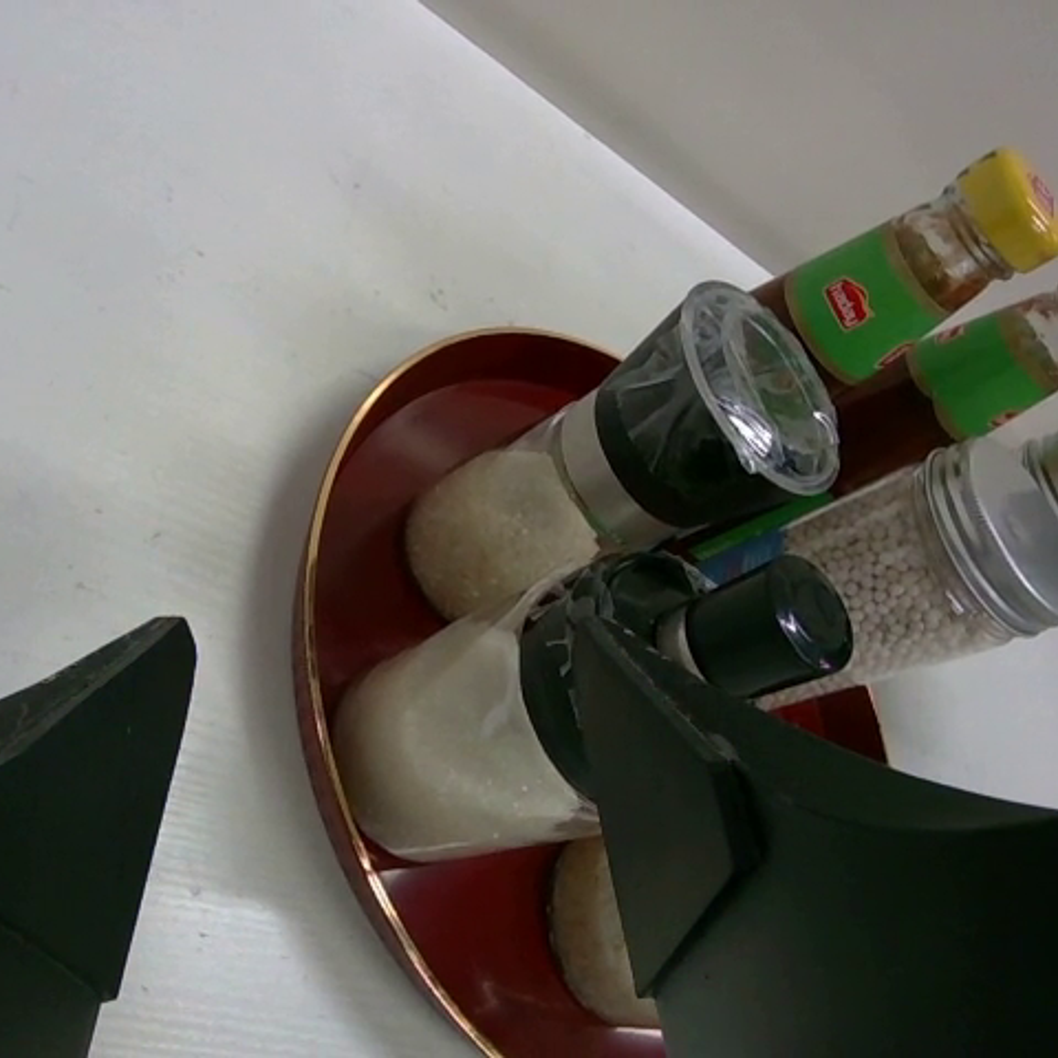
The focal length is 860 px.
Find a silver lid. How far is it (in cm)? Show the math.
Pixel: (1003, 538)
Opposite edges: (957, 446), (1048, 628)
Size in pixels = √((1048 − 957)² + (628 − 446)²) = 203 px
True size ≈ 5.4 cm
Distance from the camera = focal length × true size ÷ size in pixels = 860 × 5.4 ÷ 203 = 22.9 cm
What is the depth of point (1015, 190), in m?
0.219
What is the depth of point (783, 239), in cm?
61.4
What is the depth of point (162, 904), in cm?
21.9
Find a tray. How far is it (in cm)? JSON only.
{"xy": [459, 924], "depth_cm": 26.2}
